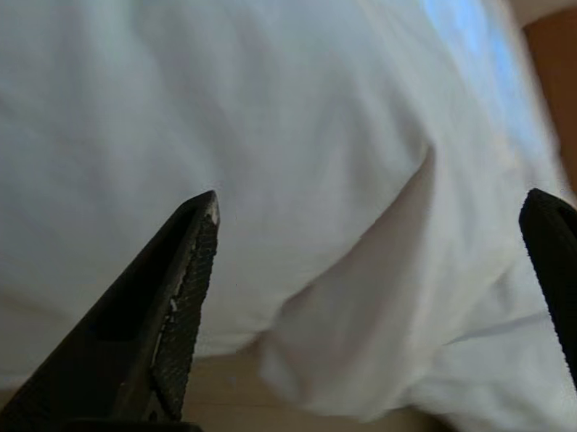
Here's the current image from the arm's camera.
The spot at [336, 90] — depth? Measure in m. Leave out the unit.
0.208
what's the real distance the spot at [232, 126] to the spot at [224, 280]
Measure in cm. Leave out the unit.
8.0
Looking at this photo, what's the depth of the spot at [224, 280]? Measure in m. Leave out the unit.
0.241
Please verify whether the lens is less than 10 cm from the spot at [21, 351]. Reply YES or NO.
NO
